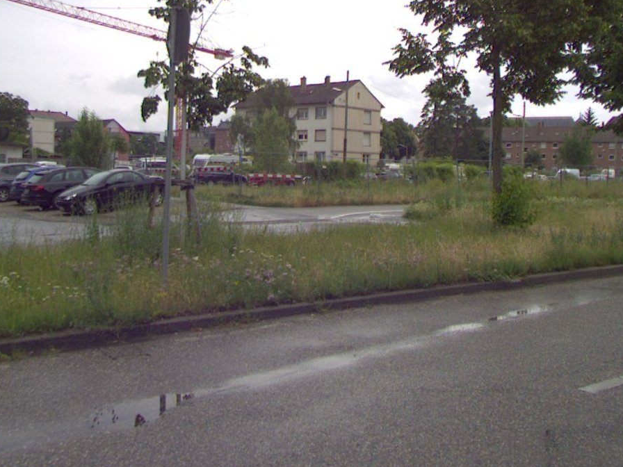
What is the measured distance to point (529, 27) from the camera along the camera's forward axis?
14.2m

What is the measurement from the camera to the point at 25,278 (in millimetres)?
7157

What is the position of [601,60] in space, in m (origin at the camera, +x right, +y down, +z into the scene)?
(9.95, -5.82, 24.69)

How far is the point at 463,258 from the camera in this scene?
9.80 m

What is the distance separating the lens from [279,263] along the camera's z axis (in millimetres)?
9129

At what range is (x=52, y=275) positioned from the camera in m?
7.50

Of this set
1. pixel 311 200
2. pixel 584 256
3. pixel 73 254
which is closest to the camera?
pixel 73 254

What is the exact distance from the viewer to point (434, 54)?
16.8m

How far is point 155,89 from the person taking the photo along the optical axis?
9987 mm

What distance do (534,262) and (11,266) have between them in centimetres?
734

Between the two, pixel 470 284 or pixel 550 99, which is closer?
pixel 470 284

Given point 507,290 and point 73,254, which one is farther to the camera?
point 507,290

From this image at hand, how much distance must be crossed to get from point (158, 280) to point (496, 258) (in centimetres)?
504

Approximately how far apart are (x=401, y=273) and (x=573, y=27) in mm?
7970

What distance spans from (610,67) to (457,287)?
55.7 ft

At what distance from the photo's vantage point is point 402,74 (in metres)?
17.1

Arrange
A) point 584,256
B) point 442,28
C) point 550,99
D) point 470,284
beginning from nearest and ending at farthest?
point 470,284 → point 584,256 → point 442,28 → point 550,99

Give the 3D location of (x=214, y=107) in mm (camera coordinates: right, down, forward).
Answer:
(-1409, -1755, 9816)

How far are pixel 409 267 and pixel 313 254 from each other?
1.64 meters

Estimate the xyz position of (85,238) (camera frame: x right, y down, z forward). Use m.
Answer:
(-3.21, 0.08, 9.57)

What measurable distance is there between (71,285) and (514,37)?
35.8 ft

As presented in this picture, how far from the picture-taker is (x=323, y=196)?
2629 centimetres

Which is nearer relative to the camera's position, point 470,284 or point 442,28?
point 470,284
